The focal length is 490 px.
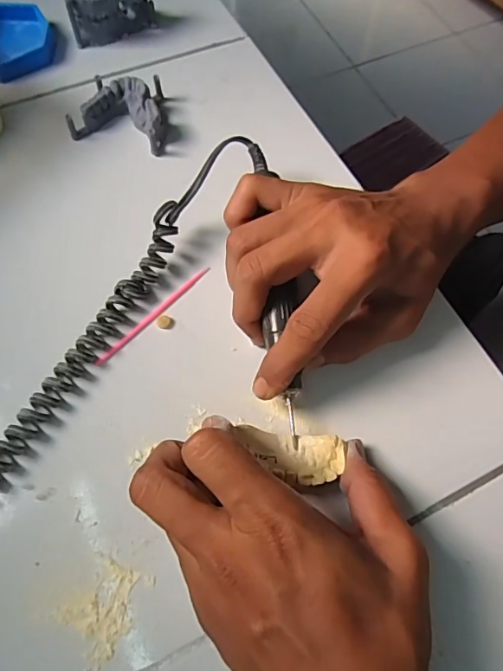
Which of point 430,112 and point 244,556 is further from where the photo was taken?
point 430,112

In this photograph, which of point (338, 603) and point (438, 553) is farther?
point (438, 553)

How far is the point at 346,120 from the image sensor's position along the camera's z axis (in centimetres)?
160.8

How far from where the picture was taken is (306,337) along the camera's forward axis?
24.9 cm

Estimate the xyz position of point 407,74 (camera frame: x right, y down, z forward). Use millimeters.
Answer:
(509, -854, 1587)

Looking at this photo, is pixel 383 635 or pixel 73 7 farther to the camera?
pixel 73 7

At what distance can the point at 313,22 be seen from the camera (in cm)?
160.2

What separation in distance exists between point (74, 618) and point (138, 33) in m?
0.446

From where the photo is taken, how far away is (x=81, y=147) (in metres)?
0.371

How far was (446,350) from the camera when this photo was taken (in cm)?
31.2

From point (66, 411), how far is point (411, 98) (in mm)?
1705

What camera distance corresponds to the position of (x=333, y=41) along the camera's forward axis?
5.171ft

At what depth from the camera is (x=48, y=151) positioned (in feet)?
1.222

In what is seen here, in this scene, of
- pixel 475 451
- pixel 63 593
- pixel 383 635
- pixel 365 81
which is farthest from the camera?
pixel 365 81

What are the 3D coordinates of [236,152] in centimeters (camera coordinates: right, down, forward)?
(-1.0, -12.6, 33.4)

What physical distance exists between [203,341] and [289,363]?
0.074 meters

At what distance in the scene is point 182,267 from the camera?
0.329m

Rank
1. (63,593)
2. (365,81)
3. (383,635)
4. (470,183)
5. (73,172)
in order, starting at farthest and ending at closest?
1. (365,81)
2. (73,172)
3. (470,183)
4. (63,593)
5. (383,635)

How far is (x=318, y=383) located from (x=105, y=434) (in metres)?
0.130

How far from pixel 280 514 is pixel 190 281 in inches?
6.79

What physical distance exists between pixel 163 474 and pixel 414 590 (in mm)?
118

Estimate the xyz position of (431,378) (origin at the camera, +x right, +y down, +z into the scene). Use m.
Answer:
(0.112, 0.027, 0.304)

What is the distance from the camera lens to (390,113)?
1639 mm
